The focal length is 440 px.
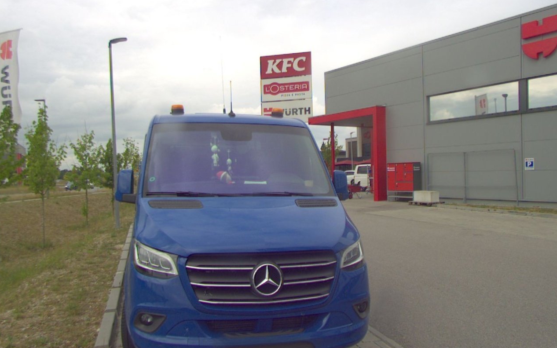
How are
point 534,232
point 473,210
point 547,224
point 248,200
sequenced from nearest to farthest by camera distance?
1. point 248,200
2. point 534,232
3. point 547,224
4. point 473,210

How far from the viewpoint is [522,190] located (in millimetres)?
16270

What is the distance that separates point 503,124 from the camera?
54.8 feet

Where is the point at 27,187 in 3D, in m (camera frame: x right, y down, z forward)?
(-10.58, 0.53, 17.81)

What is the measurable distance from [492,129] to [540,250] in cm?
1008

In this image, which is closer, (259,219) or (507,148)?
(259,219)

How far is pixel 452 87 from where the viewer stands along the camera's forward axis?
18.3m

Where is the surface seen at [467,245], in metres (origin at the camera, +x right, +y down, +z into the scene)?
(3.64, 1.34, 8.69)

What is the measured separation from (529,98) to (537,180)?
2.77m

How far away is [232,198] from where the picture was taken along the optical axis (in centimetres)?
361

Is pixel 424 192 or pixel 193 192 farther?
pixel 424 192

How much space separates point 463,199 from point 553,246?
10.2m

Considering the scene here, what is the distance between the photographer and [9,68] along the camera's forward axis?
14.7m

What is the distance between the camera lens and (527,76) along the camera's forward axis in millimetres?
16093

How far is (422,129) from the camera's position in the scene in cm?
1932

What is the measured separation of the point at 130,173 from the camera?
13.1ft

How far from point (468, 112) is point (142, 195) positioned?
16.8 meters

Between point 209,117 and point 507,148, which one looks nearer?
point 209,117

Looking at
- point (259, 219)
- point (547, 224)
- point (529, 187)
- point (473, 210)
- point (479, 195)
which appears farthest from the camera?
point (479, 195)

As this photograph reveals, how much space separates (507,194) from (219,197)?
15.8m

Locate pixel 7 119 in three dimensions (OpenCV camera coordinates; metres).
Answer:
(-8.01, -1.56, 12.44)

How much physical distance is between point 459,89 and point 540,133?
11.9 ft

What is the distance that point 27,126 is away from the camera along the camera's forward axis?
1826 centimetres
